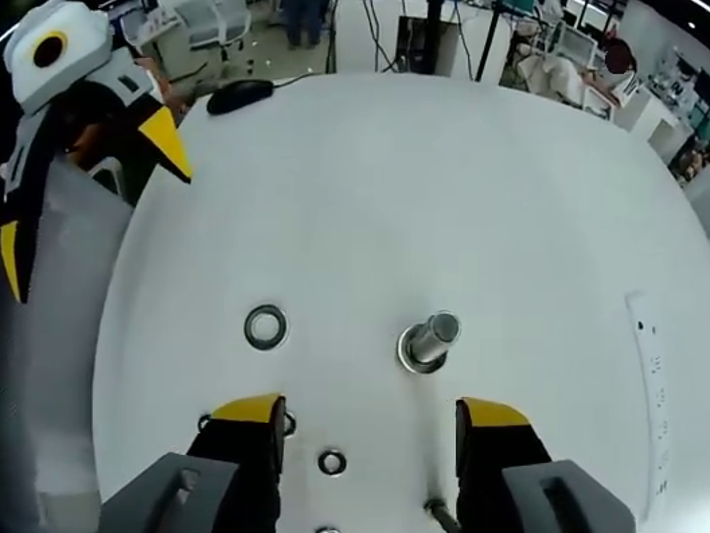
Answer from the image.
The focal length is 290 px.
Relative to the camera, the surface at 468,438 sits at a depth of 7 cm.
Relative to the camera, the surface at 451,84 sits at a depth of 40 cm.
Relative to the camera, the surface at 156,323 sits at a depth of 20 cm.
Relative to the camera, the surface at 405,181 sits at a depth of 27 cm.
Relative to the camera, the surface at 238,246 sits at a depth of 24 cm.
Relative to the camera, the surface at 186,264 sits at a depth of 23 cm.
